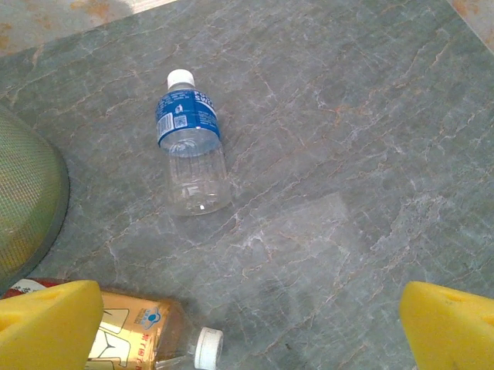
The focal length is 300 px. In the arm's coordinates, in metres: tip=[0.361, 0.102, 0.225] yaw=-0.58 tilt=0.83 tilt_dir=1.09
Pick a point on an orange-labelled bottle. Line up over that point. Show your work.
Orange-labelled bottle: pixel (131, 339)
Where the gripper would land: (275, 297)
Offset right in the picture ≈ -0.107 m
Offset up in the picture ≈ -0.030 m
Picture right, in the arm's axes = (cos(yaw), sin(yaw)) = (cos(-0.58), sin(-0.58)) = (0.836, -0.548)
Picture up, in the arm's axes = (-sin(yaw), cos(yaw)) = (0.548, 0.836)
Move = offset right * picture right + offset up * picture up = -0.107 * (0.836, -0.548) + (-0.030) * (0.548, 0.836) = (-0.106, 0.034) m
Goal = tip + move = (0.361, 0.102) + (-0.106, 0.034) = (0.255, 0.136) m
Distance to move = sqrt((-0.106)^2 + 0.034^2) = 0.111 m
Lined up to begin with (within 0.02 m)? 0.111 >= 0.02, so no
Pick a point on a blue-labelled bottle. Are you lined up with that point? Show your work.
Blue-labelled bottle: pixel (189, 150)
Where the gripper would land: (275, 297)
Offset right in the picture ≈ -0.074 m
Offset up in the picture ≈ 0.129 m
Picture right, in the arm's axes = (cos(yaw), sin(yaw)) = (cos(-0.58), sin(-0.58)) = (0.836, -0.548)
Picture up, in the arm's axes = (-sin(yaw), cos(yaw)) = (0.548, 0.836)
Move = offset right * picture right + offset up * picture up = -0.074 * (0.836, -0.548) + 0.129 * (0.548, 0.836) = (0.009, 0.148) m
Goal = tip + move = (0.361, 0.102) + (0.009, 0.148) = (0.370, 0.250) m
Distance to move = sqrt(0.009^2 + 0.148^2) = 0.148 m
Lined up (within 0.02 m)? 0.148 >= 0.02, so no
